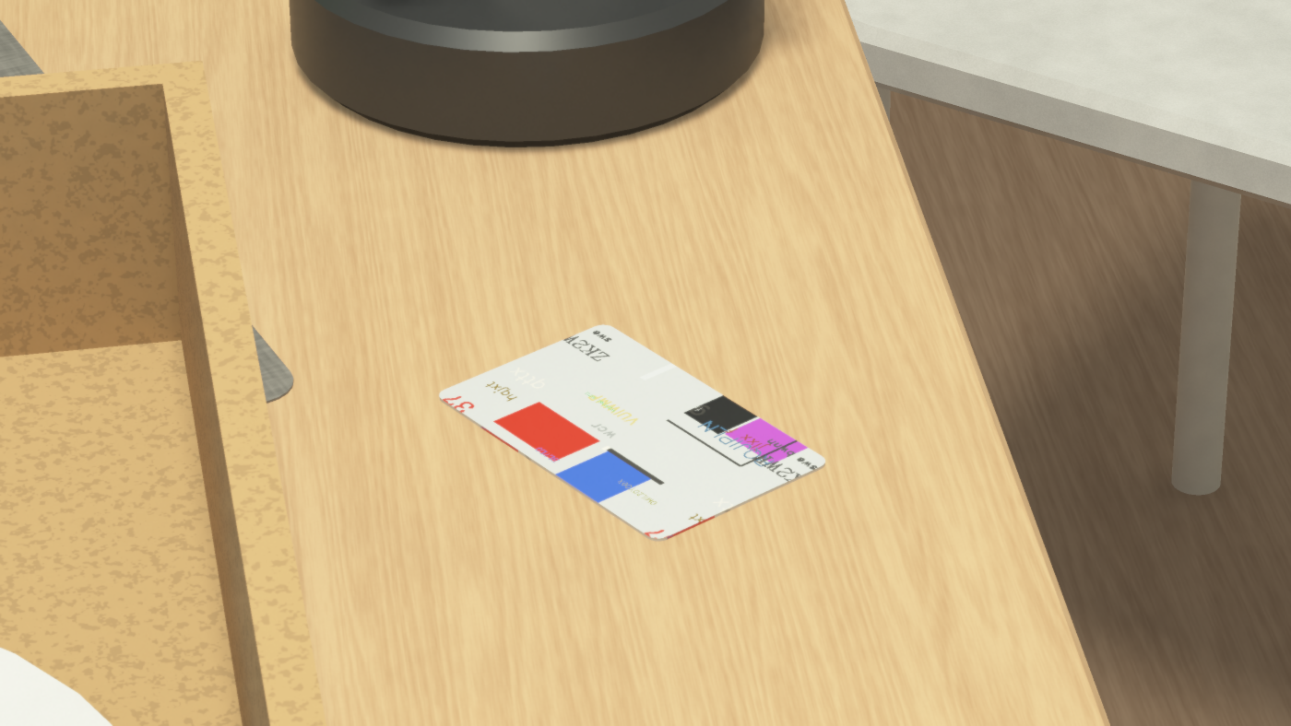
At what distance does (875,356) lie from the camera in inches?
42.65

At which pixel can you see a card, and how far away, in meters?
(632,432), 1.052 meters

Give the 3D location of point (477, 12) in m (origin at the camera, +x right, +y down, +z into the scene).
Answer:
(-0.045, -0.094, 1.171)

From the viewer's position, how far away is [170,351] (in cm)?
108.1

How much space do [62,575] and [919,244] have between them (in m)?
0.258

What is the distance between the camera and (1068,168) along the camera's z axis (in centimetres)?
281.6

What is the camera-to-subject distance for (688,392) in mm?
1067

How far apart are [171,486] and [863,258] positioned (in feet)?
0.666

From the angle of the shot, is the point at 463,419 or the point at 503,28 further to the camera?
the point at 503,28

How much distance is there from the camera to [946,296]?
3.637 feet

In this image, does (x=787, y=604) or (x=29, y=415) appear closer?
(x=787, y=604)

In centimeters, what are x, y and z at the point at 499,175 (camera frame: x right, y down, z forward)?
(-3.9, -5.0, 116.6)

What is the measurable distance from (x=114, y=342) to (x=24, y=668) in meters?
0.164

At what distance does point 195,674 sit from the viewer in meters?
0.961

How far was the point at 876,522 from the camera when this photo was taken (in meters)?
1.018

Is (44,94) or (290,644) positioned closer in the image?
(290,644)

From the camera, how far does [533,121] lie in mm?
1171

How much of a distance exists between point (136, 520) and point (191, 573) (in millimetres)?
27
